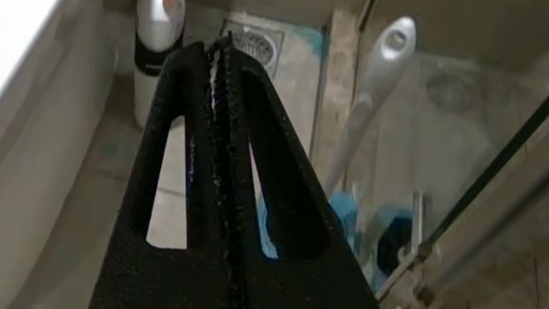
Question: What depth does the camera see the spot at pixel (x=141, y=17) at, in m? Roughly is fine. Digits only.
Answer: 0.71

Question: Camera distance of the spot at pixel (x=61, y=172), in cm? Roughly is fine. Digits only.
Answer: 72

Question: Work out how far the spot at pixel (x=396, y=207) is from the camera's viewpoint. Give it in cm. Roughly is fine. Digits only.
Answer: 55

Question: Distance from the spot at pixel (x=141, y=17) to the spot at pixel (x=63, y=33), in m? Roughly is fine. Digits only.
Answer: 0.23

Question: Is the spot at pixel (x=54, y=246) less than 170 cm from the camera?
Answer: Yes

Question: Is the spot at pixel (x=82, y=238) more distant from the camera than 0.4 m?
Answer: Yes

